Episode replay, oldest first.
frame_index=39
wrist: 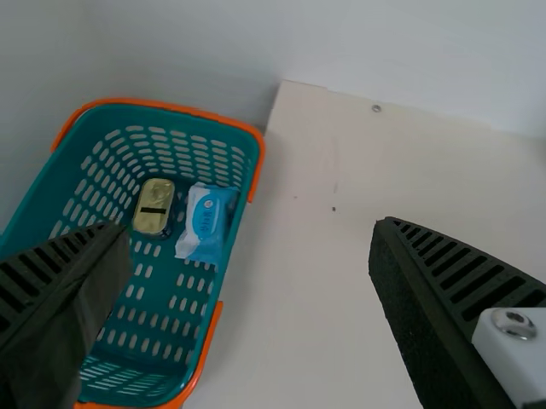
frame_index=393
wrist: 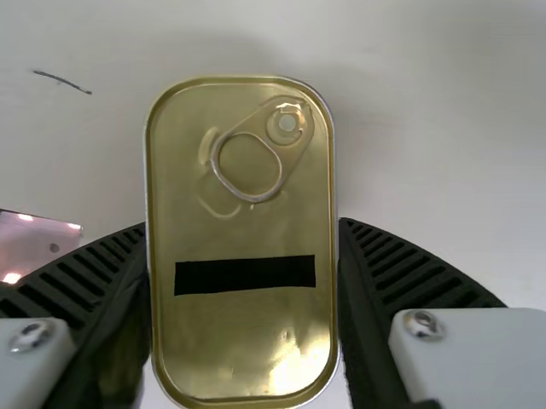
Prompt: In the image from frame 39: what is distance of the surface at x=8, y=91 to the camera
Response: ~18 inches

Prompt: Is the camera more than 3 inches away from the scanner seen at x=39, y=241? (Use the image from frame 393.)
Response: yes

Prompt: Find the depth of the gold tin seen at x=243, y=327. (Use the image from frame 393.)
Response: ~4 inches

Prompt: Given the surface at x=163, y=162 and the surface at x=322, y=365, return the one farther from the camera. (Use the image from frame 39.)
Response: the surface at x=163, y=162

